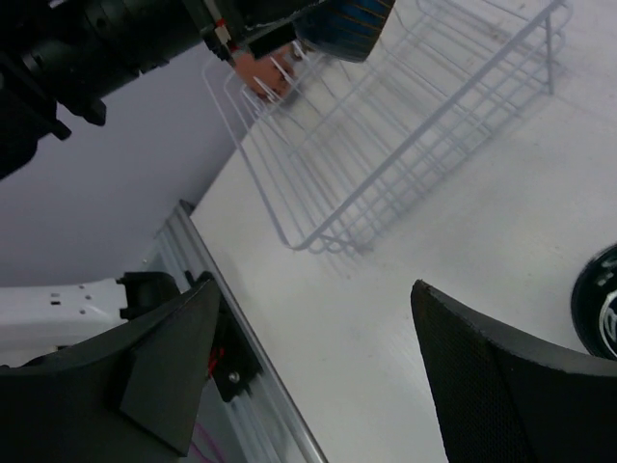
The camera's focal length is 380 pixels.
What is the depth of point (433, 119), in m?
0.305
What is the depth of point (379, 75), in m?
0.507
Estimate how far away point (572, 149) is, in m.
0.331
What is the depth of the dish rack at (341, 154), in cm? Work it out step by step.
Actual size ≈ 43.2 cm
Edge pixels: (249, 169), (556, 66)
Size in the image = √((556 - 249)² + (169 - 66)²) = 324 px
Distance from the camera = focal length × actual size / size in the image = 380 × 43.2 / 324 = 50.7 cm
